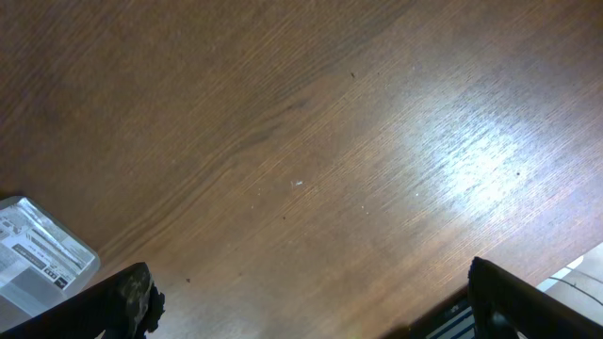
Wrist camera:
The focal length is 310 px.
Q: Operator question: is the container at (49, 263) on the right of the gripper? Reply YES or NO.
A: NO
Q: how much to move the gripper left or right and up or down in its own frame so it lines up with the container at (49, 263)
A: 23.1 centimeters left, then 12.4 centimeters down
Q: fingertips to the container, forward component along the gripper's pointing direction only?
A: 14.4 centimeters
